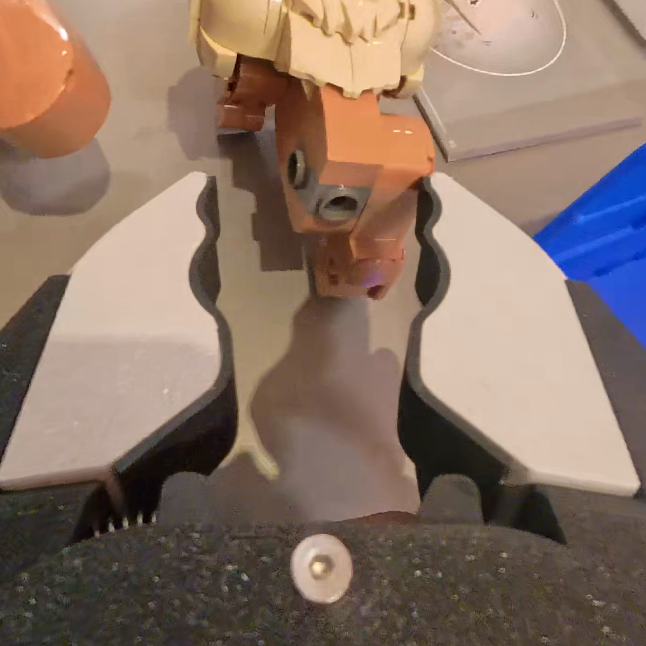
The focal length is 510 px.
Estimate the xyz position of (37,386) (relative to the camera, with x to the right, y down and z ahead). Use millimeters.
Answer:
(-40, 7, 74)

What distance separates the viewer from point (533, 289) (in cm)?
9.1

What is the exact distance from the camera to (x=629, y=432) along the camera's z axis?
72 millimetres

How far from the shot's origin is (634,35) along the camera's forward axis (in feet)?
0.91

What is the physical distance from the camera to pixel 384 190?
13.2 centimetres

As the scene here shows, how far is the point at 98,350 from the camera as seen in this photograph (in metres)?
0.08

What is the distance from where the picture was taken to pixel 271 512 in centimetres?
17.2

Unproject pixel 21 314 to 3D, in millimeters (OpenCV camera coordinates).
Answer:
(-49, -3, 84)

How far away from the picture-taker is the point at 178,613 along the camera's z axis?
0.174 feet

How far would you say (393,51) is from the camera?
0.428 feet

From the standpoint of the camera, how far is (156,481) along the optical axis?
7.2cm
